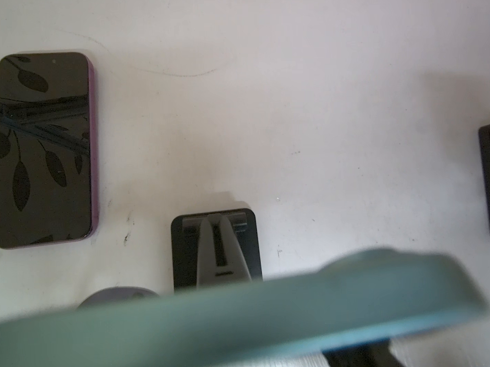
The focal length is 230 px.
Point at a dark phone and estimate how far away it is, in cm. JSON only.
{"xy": [43, 205], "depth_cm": 17.6}
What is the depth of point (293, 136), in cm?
21.7
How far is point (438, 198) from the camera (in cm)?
22.4
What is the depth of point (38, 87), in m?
0.189
